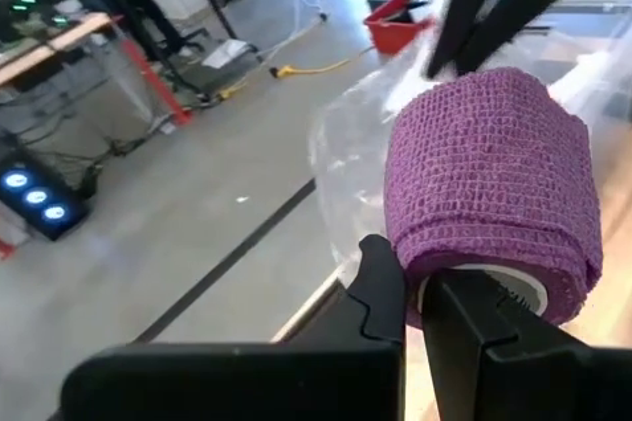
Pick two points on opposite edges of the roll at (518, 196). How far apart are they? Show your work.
Physical size ~ 5.3 cm
Endpoints: (384, 205), (596, 191)
Size in the image = sqrt((596 - 384)**2 + (205 - 191)**2) = 212 px
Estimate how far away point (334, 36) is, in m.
3.330
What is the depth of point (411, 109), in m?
0.121
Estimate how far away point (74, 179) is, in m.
2.686
